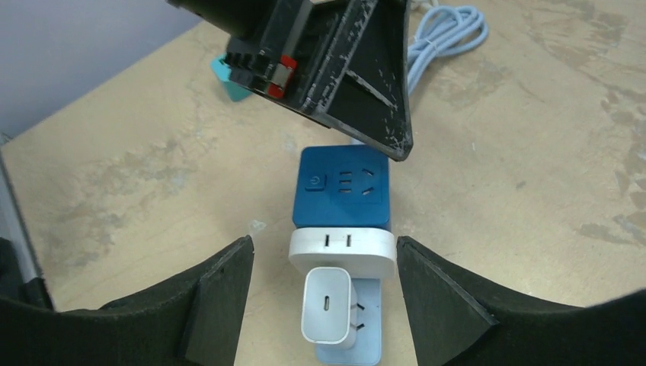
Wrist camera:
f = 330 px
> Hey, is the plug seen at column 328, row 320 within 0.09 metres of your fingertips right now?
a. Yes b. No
a
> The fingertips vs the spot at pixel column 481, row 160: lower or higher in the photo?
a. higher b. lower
b
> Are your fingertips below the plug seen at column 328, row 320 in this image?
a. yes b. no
b
